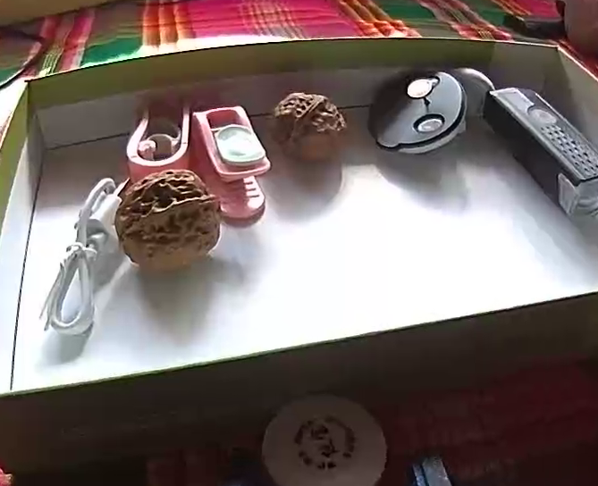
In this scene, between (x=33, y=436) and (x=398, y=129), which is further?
(x=398, y=129)

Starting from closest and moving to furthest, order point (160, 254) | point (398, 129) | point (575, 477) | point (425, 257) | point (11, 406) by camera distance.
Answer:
point (11, 406)
point (575, 477)
point (160, 254)
point (425, 257)
point (398, 129)

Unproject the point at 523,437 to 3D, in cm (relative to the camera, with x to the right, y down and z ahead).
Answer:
(6.0, 5.1, 13.1)

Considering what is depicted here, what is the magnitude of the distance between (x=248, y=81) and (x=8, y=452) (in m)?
0.17

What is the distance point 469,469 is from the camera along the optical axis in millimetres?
125

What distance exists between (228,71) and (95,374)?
5.14 inches

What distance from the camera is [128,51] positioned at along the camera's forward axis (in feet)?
0.94

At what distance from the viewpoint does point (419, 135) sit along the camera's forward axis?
0.20 meters

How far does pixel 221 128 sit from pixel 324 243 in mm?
53

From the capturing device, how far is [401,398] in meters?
0.13

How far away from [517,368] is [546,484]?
3.3 cm

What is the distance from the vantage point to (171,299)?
0.16 metres

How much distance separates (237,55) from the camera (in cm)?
21.1

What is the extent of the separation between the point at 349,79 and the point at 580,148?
0.10m

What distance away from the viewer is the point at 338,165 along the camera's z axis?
0.686 feet

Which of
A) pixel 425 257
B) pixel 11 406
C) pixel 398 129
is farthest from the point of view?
pixel 398 129

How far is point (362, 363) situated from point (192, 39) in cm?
23.9

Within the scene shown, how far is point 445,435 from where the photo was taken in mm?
132

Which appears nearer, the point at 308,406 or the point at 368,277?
the point at 308,406

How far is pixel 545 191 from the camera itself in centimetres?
20.1

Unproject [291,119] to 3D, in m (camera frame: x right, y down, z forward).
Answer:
(-0.003, -0.045, 0.195)

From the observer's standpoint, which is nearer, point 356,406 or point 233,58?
point 356,406

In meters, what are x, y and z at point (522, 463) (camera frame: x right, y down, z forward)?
(0.058, 0.056, 0.125)
